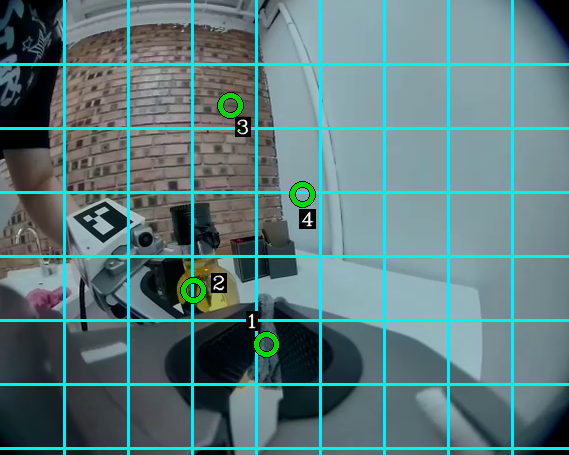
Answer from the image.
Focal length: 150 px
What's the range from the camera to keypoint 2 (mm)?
110
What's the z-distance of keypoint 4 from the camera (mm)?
693
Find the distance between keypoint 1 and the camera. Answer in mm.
93
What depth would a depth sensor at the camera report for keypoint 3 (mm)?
678
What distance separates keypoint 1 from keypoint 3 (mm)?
999
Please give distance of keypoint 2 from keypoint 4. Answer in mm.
638
